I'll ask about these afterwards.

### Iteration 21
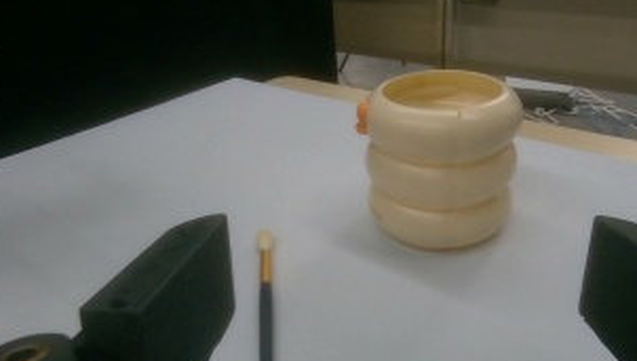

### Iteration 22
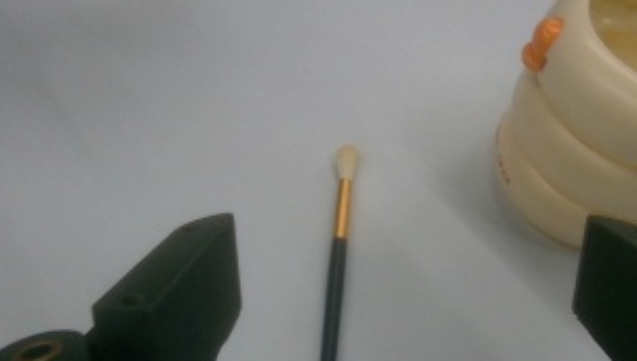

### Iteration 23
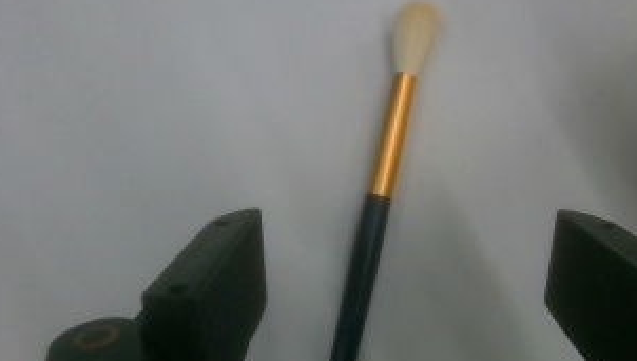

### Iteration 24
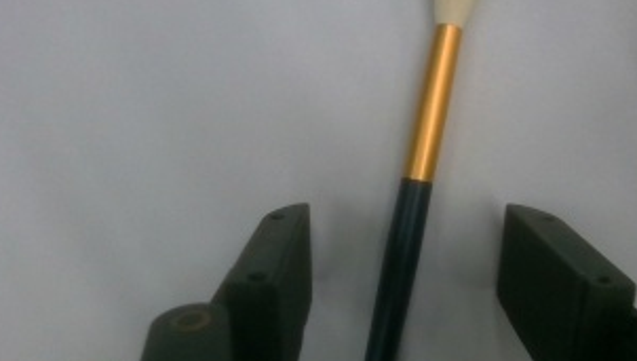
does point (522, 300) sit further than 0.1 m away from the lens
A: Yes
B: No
B

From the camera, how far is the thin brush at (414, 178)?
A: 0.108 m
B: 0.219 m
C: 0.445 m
A

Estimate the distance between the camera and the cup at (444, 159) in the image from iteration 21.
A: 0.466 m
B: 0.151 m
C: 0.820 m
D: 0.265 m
D

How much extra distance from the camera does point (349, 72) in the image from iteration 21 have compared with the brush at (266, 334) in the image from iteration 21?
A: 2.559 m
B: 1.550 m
A

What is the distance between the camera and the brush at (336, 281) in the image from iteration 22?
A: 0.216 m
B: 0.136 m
A

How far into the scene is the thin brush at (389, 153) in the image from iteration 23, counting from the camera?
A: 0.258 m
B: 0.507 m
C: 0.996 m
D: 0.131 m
D

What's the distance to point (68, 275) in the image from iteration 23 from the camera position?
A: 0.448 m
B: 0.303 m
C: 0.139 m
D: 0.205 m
C

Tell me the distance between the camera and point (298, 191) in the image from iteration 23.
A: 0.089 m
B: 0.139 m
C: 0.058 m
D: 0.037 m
B

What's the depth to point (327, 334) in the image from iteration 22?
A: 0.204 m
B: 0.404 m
A

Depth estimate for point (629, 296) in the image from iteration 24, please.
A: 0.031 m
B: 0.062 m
B

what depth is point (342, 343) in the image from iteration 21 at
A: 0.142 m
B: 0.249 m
B

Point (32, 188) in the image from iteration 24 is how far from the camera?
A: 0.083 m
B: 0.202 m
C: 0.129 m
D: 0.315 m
C

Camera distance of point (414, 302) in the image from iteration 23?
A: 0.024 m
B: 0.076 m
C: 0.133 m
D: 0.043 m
C

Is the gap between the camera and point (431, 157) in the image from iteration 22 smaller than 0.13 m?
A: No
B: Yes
A

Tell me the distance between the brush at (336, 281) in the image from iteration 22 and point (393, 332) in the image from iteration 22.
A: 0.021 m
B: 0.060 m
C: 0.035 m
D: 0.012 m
C

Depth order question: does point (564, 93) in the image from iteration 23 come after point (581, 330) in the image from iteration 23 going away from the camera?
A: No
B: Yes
B

